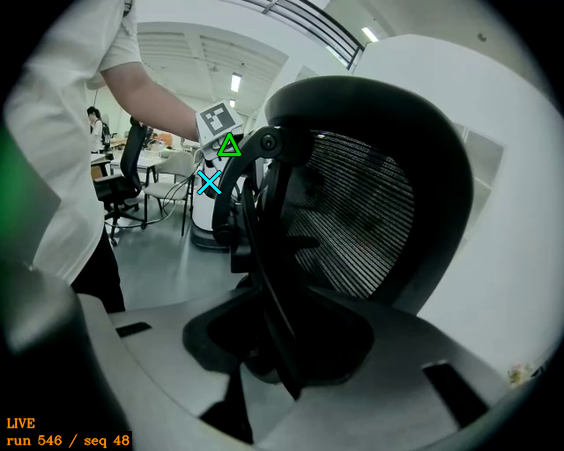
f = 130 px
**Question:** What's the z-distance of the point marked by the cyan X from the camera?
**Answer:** Depth: 94.4 centimeters.

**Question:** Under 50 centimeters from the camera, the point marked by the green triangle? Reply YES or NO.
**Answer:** YES

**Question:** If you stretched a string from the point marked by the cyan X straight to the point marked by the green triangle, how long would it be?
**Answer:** I get 86.3 centimeters.

